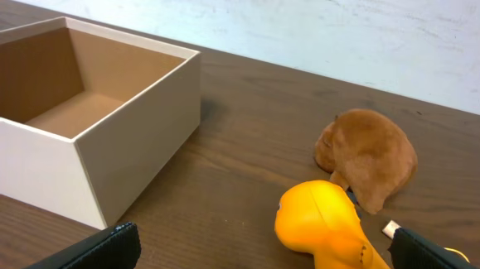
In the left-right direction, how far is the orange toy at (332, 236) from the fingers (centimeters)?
right: 4.9 cm

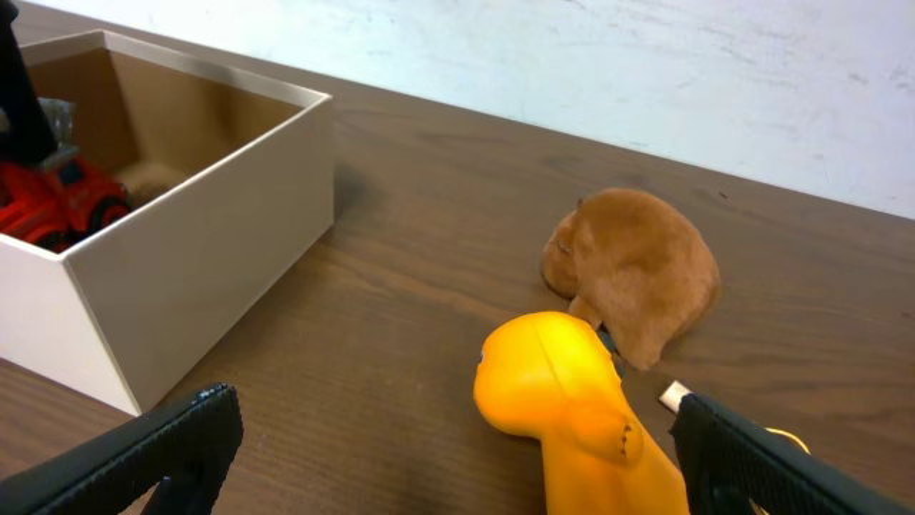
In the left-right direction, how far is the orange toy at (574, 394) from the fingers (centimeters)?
right: 5.0 cm

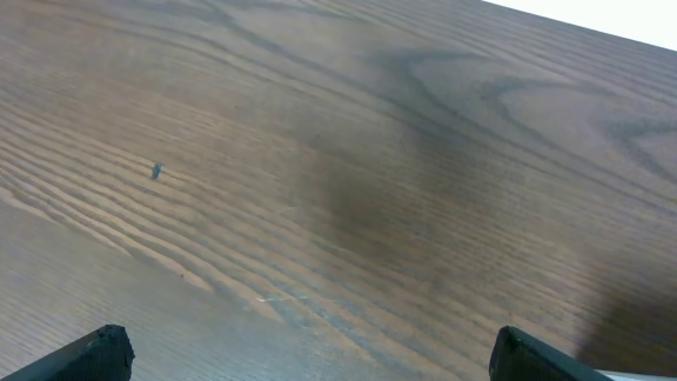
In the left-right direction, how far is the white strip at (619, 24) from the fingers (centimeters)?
right: 28.5 cm

